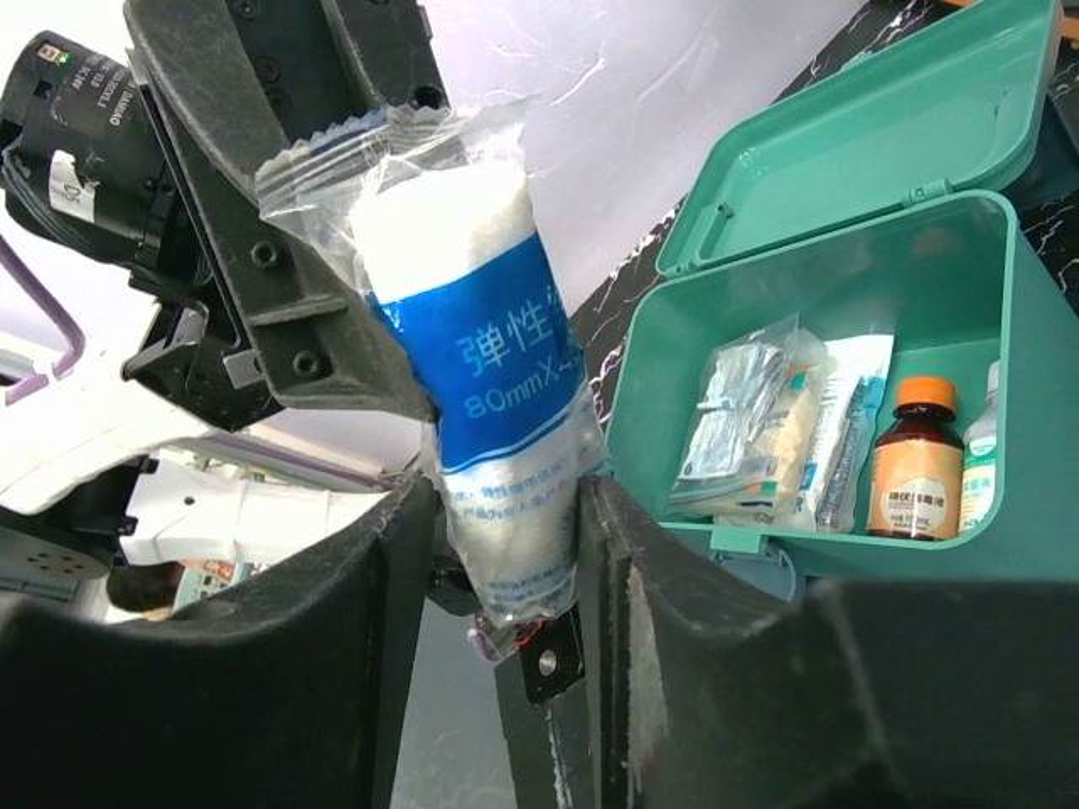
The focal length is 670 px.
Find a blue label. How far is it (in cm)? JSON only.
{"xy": [493, 349], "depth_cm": 11.3}
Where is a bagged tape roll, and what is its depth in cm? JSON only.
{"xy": [447, 243], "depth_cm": 10.5}
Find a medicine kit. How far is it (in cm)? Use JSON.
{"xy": [852, 211], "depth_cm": 32.7}
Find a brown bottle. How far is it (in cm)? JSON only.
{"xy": [916, 496], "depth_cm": 32.7}
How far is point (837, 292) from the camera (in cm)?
37.2
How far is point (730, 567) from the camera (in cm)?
32.3
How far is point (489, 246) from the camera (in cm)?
10.7
